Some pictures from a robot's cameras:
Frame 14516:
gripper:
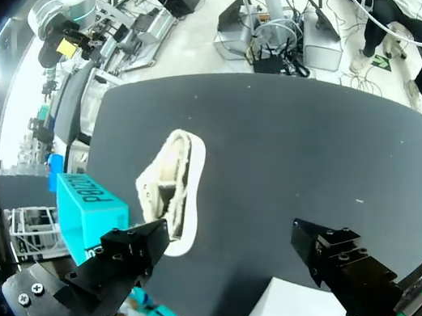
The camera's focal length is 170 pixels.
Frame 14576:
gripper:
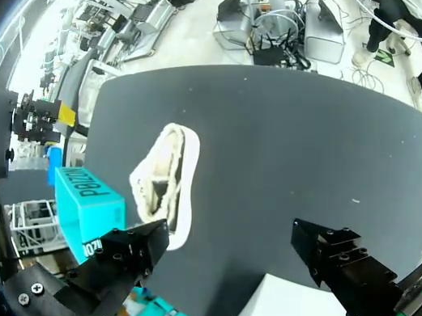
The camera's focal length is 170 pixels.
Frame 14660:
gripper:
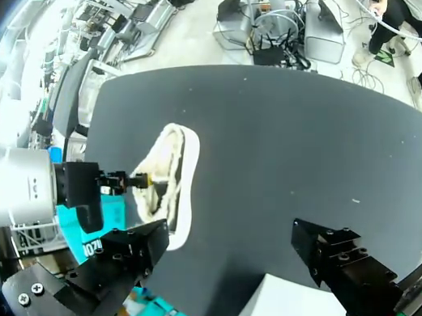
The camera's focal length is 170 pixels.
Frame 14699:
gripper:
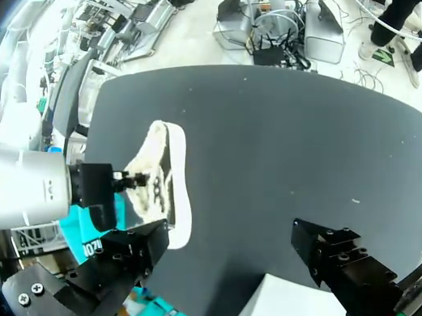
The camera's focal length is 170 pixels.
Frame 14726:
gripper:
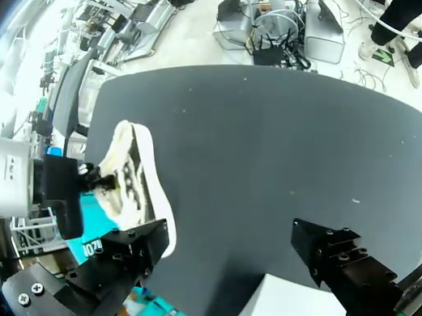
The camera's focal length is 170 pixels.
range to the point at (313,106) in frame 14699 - 10 inches
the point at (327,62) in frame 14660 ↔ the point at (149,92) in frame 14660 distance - 40 inches
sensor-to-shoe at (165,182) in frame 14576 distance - 11 inches
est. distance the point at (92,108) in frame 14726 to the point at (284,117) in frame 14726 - 119 inches
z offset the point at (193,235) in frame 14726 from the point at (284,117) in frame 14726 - 3 inches
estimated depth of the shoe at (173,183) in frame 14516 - 11 inches
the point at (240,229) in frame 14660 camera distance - 12 inches
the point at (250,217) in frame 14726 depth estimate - 11 inches
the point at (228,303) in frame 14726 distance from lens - 12 inches
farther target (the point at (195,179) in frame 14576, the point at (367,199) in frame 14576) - the point at (195,179) in frame 14576
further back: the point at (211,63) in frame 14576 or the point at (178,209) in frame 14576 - the point at (211,63) in frame 14576
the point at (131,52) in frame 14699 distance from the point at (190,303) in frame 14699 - 94 inches
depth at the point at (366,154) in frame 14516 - 8 inches
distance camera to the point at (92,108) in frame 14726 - 89 inches
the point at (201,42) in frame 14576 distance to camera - 50 inches
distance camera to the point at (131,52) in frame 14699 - 66 inches
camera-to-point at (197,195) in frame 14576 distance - 13 inches
